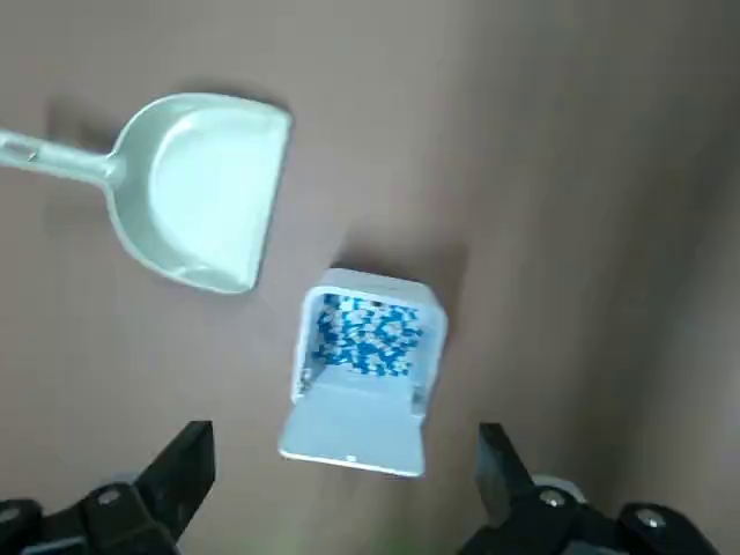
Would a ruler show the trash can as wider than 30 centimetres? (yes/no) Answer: no
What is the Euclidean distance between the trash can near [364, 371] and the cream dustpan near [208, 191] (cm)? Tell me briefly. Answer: About 30.6 centimetres.
